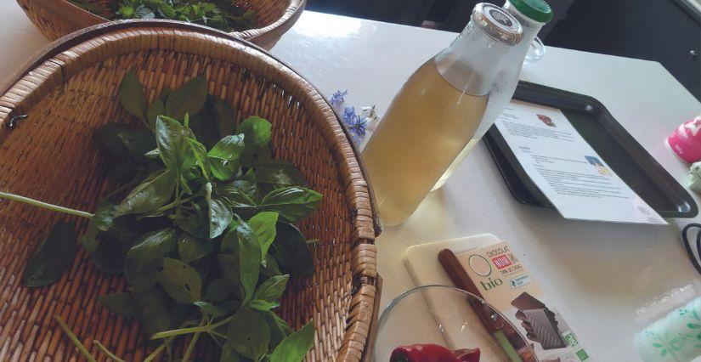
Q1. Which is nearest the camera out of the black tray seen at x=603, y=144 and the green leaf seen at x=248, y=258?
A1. green leaf

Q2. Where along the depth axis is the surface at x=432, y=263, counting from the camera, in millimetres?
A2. 785

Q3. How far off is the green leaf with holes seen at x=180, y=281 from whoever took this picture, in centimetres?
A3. 56.7

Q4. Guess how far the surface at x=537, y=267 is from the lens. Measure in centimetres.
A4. 84.8

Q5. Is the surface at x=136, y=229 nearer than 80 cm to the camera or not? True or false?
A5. True.

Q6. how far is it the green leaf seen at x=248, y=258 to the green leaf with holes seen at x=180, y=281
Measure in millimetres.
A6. 69

